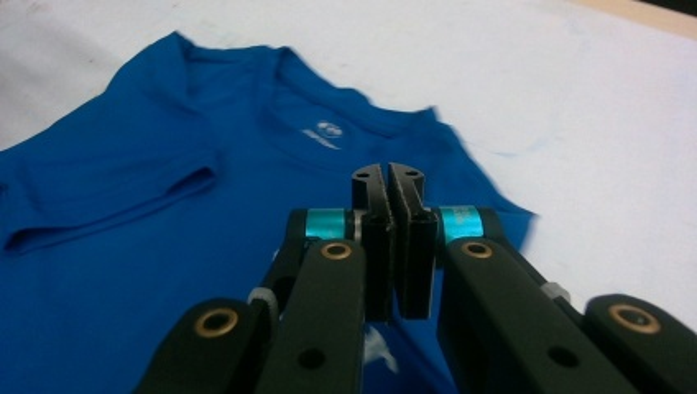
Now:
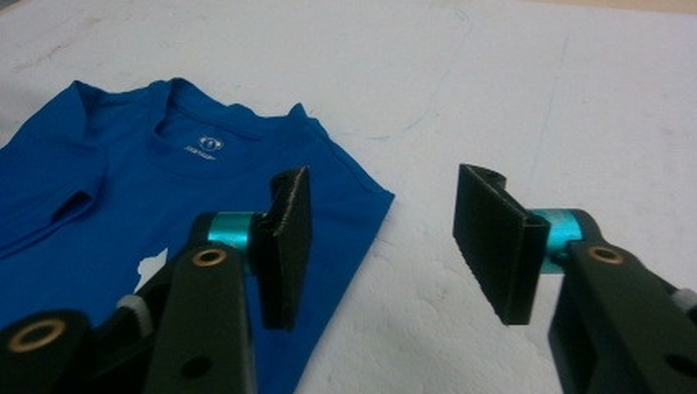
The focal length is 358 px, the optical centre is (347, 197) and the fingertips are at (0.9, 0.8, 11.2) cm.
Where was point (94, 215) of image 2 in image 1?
[212, 191]
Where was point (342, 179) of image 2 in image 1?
[480, 195]
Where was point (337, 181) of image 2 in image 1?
[476, 196]
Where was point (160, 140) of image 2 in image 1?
[280, 119]
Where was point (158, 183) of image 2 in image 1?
[279, 166]
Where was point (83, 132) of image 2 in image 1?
[185, 92]
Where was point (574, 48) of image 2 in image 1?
[691, 88]
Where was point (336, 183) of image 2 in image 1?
[474, 198]
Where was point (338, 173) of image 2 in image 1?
[476, 188]
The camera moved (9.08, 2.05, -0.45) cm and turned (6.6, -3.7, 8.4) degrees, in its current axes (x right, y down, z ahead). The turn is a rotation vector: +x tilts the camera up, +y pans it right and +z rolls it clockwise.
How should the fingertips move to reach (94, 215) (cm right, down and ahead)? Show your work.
Match in image 1: (212, 191)
Lens distortion: small
Corrected for the turn = (212, 191) rotated by (-6.6, 3.7, -8.4) degrees = (240, 250)
Disparity in x = 240 - 94 = 146 px
Pixels from centre = 240 - 347 = -107 px
Depth = (focal length * move right - pixels from centre * move ahead) / disparity = (358 * 9.08 - (-107) * (-0.45)) / 146 = (3250.64 - 48.15) / 146 = 3202.49 / 146 = 21.9 cm
Right of the camera = (x - centre x) * depth / focal length = (94 - 347) * 21.9 / 358 = -15.5 cm
Down from the camera = (y - centre y) * depth / focal length = (215 - 197) * 21.9 / 358 = 1.1 cm
Offset = (right, down, depth) - fingertips = (-15.5, 1.1, 21.9) - (0.9, 0.8, 11.2) = (-16.4, 0.3, 10.7) cm
Between the fingers? no
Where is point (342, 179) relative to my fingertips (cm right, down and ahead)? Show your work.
Match in image 1: (480, 195)
Lens distortion: small
Corrected for the turn = (480, 195) rotated by (-6.6, 3.7, -8.4) degrees = (509, 215)
Disparity in x = 509 - 342 = 167 px
Pixels from centre = 509 - 347 = 162 px
Depth = (focal length * move right - pixels from centre * move ahead) / disparity = (358 * 9.08 - 162 * (-0.45)) / 167 = (3250.64 - (-72.9)) / 167 = 3323.54 / 167 = 19.9 cm
Right of the camera = (x - centre x) * depth / focal length = (342 - 347) * 19.9 / 358 = -0.3 cm
Down from the camera = (y - centre y) * depth / focal length = (179 - 197) * 19.9 / 358 = -1.0 cm
Offset = (right, down, depth) - fingertips = (-0.3, -1.0, 19.9) - (0.9, 0.8, 11.2) = (-1.2, -1.8, 8.7) cm
Between the fingers? no
